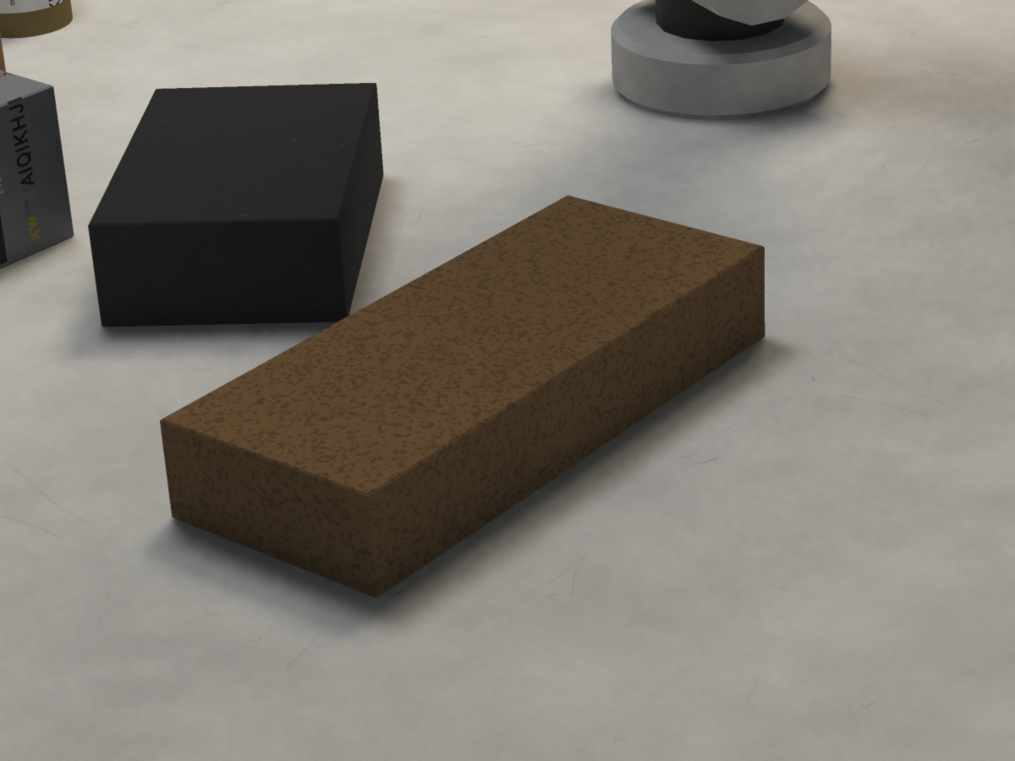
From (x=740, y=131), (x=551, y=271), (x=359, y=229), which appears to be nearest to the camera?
(x=551, y=271)

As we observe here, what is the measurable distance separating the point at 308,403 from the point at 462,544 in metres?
0.078

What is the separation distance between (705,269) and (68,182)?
1.249 feet

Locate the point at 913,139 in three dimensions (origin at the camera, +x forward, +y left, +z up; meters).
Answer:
(1.255, -0.201, 0.119)

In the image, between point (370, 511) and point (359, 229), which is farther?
point (359, 229)

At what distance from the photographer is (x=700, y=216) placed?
1.183 m

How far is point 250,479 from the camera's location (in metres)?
0.915

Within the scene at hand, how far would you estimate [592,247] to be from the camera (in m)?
1.054

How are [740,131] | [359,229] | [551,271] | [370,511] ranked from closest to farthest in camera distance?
[370,511], [551,271], [359,229], [740,131]

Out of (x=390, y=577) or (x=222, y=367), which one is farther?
(x=222, y=367)

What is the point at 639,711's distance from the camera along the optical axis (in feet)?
2.715

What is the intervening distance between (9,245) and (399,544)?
13.85 inches

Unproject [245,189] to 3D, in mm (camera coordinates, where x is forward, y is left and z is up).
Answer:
(1111, 115, 84)

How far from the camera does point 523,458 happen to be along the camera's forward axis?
3.108 ft

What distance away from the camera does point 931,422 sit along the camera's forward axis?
0.994 meters

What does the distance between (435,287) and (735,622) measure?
0.224 m

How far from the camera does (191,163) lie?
114.1 cm

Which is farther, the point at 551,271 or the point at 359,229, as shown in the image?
the point at 359,229

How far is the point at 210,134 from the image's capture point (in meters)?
1.172

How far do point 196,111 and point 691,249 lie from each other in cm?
28.0

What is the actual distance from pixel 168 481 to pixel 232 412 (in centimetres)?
3.7

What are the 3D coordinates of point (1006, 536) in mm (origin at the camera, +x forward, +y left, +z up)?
(914, -180, -56)

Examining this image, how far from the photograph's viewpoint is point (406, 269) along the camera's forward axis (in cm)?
114.7
